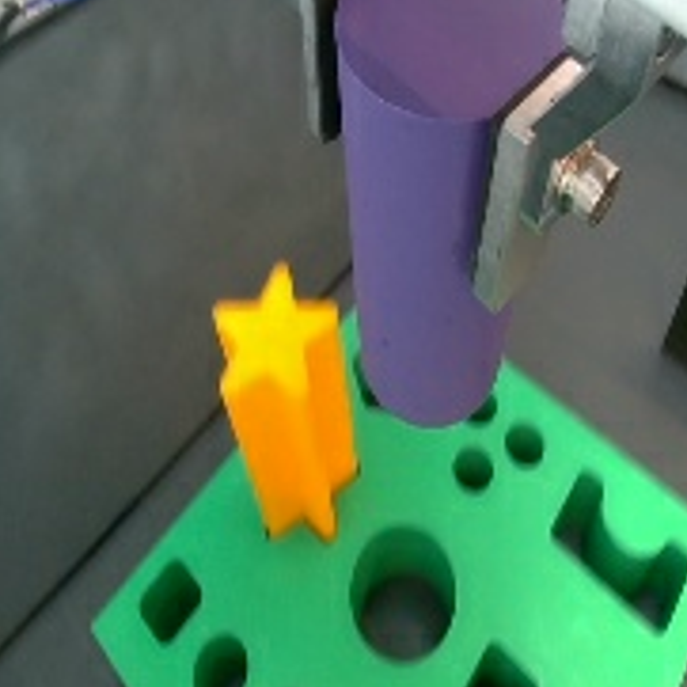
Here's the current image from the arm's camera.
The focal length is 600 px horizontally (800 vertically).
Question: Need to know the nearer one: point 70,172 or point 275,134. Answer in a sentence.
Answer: For point 70,172 versus point 275,134, closer to the camera is point 70,172.

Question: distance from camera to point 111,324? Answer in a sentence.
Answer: The depth of point 111,324 is 38.3cm.

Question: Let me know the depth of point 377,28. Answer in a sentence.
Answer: The estimated depth of point 377,28 from the camera is 13.2cm.

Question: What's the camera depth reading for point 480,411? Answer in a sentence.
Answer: The distance between the lens and point 480,411 is 36.6cm.

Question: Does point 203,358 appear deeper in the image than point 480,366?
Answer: yes

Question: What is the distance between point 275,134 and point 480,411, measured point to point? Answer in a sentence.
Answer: distance from point 275,134 to point 480,411 is roughly 21.0cm

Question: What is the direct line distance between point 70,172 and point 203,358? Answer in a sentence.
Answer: The distance separating point 70,172 and point 203,358 is roughly 12.0cm.

